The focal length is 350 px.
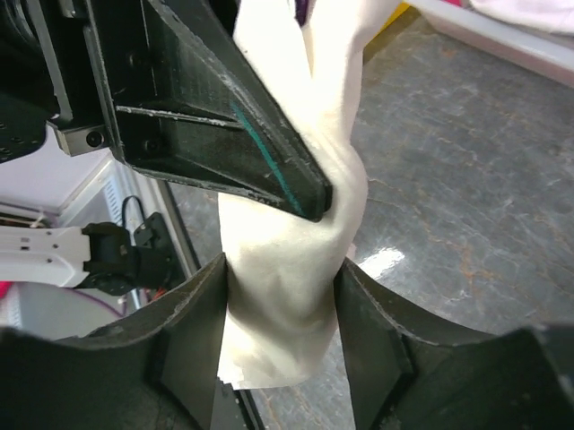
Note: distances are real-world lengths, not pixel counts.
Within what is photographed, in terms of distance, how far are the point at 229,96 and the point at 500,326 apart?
1.129 feet

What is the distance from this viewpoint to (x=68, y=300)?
68.2cm

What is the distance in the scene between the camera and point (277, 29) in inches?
3.66

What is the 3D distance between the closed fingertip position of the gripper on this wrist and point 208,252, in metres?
0.401

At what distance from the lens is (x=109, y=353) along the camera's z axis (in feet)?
0.157

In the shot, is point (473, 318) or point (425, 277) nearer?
point (473, 318)

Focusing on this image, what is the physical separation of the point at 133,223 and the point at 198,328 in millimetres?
595

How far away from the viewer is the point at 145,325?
0.256 feet

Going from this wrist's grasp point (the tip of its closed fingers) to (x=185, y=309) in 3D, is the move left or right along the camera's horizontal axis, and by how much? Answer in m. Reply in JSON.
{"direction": "left", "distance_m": 0.024}

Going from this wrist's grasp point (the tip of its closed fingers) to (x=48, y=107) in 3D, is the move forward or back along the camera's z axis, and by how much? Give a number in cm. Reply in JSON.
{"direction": "forward", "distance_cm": 4.7}

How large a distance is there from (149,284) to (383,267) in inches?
13.26

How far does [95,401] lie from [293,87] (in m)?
0.082

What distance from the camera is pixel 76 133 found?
0.125 meters

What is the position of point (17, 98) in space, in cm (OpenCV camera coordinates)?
(-14.0, -6.1, 18.1)

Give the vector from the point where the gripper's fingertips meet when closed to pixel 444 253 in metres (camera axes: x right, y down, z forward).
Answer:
(0.169, 0.018, 0.218)

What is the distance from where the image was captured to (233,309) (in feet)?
0.460

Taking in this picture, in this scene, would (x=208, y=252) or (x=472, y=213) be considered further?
(x=208, y=252)

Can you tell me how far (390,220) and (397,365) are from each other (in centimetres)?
35.3

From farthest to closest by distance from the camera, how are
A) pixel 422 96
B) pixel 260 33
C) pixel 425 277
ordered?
pixel 422 96 → pixel 425 277 → pixel 260 33

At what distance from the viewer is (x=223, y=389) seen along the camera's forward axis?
463mm

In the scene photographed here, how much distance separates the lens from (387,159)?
0.421 meters

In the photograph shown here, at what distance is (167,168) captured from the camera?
0.422 feet

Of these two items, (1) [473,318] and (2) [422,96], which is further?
(2) [422,96]

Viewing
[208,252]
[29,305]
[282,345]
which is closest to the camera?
[282,345]

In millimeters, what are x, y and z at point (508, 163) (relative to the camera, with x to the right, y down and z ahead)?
(227, -53, 355)

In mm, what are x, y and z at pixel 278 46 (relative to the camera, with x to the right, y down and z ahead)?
(-2, -46, 94)

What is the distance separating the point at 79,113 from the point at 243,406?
425 millimetres
